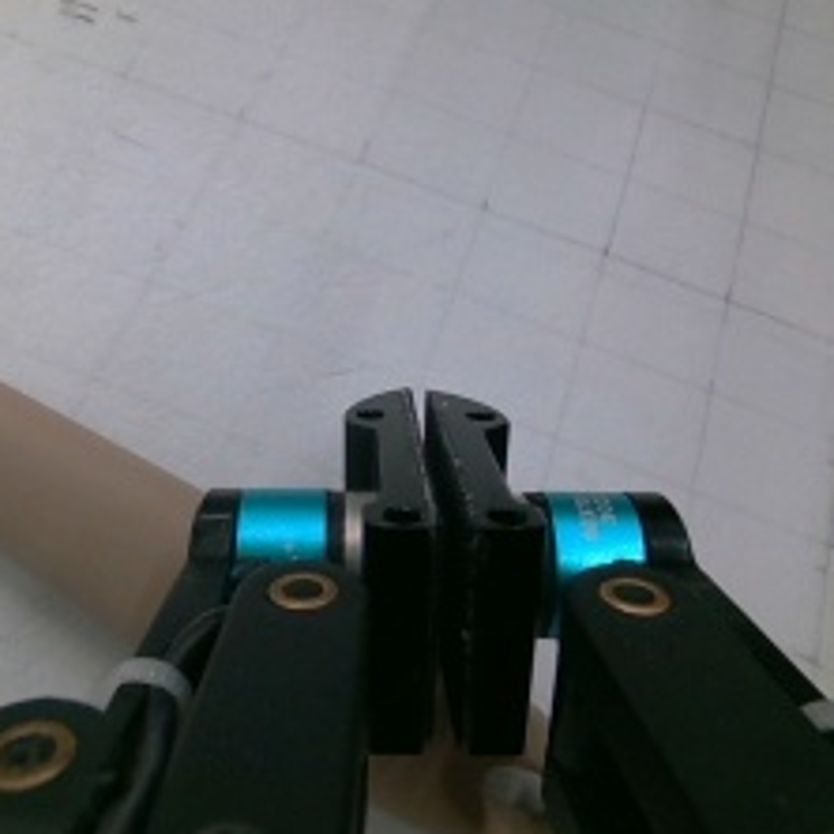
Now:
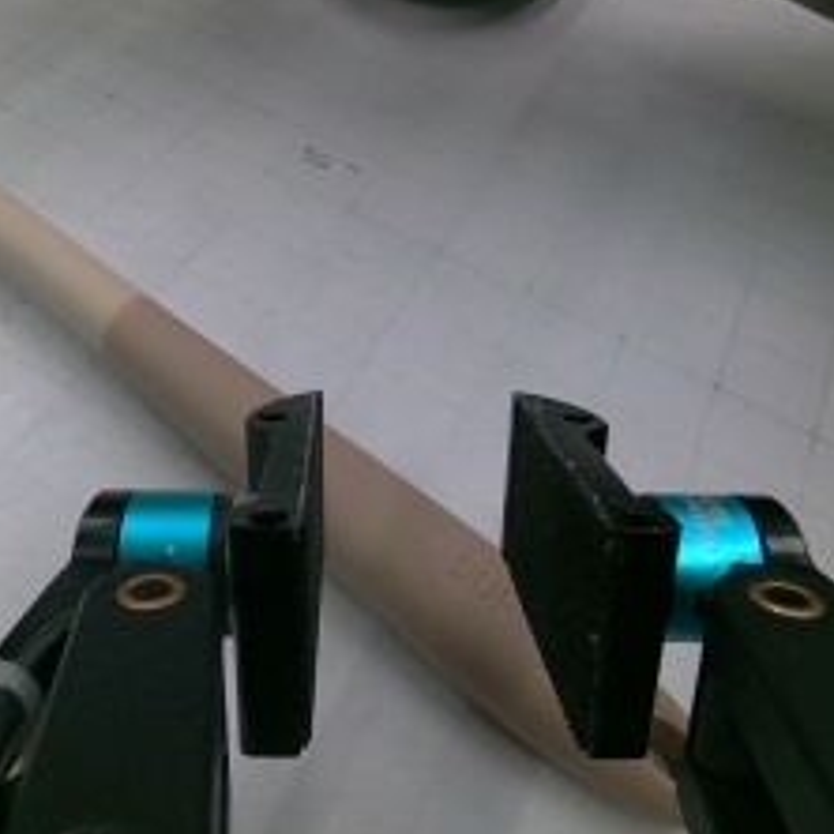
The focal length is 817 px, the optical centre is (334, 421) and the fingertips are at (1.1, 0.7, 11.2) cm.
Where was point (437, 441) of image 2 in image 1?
[247, 379]
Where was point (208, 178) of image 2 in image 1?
out of view
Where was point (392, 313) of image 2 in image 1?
[183, 211]
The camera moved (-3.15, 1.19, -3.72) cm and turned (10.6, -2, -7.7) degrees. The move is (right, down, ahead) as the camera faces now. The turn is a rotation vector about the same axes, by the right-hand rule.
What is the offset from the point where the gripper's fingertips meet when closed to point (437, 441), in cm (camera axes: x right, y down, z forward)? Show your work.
In image 1: (247, 379)
Lens distortion: small
Corrected for the turn = (247, 379) rotated by (-10.6, 2, 7.7) degrees = (272, 521)
Shift in x = 272 - 437 = -165 px
Pixels from centre = 272 - 334 = -62 px
Depth = (focal length · move right - pixels from centre · move ahead) / shift = (817 · (-3.15) - (-62) · (-3.72)) / (-165) = (-2573.55 - 230.64) / (-165) = -2804.19 / (-165) = 17.0 cm
Right of the camera = (x - centre x) · depth / focal length = (437 - 334) · 17.0 / 817 = 2.1 cm
Down from the camera = (y - centre y) · depth / focal length = (441 - 421) · 17.0 / 817 = 0.4 cm
From the fingertips = (right, down, depth) - fingertips = (2.1, 0.4, 17.0) - (1.1, 0.7, 11.2) = (1.0, -0.3, 5.8) cm
Between the fingers? no
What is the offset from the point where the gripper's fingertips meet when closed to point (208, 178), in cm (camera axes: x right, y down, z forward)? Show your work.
In image 1: out of view, so can't triangulate
Depth by eye ≈ 20.4 cm
Right of the camera = (x - centre x) · depth / focal length = (208 - 334) · 20.4 / 817 = -3.1 cm
Down from the camera = (y - centre y) · depth / focal length = (178 - 421) · 20.4 / 817 = -6.1 cm
From the fingertips = (right, down, depth) - fingertips = (-3.1, -6.1, 20.4) - (1.1, 0.7, 11.2) = (-4.2, -6.8, 9.2) cm
Between the fingers? no
